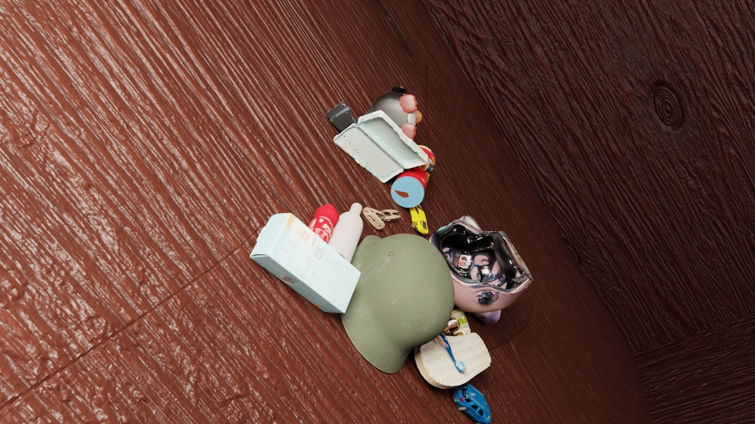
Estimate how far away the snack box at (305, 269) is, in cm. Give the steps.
Opposite edges: (261, 229), (352, 295)
Physical size across the view ≈ 17.0 cm
Size in pixels = √((352 − 261)² + (295 − 229)²) = 112 px
Focal length ≈ 540 px
Depth = focal length × physical size / size in pixels = 540 × 17.0 / 112 = 82.0 cm
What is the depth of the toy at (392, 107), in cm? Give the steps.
Opposite edges: (379, 96), (421, 121)
Physical size across the view ≈ 13.0 cm
Size in pixels = √((421 − 379)² + (121 − 96)²) = 49 px
Depth = focal length × physical size / size in pixels = 540 × 13.0 / 49 = 143.3 cm
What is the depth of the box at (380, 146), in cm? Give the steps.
Opposite edges: (359, 117), (412, 168)
Physical size across the view ≈ 16.5 cm
Size in pixels = √((412 − 359)² + (168 − 117)²) = 74 px
Depth = focal length × physical size / size in pixels = 540 × 16.5 / 74 = 120.4 cm
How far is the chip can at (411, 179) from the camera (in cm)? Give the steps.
Opposite edges: (432, 152), (398, 205)
Physical size across the view ≈ 16.3 cm
Size in pixels = √((432 − 398)² + (205 − 152)²) = 63 px
Depth = focal length × physical size / size in pixels = 540 × 16.3 / 63 = 139.7 cm
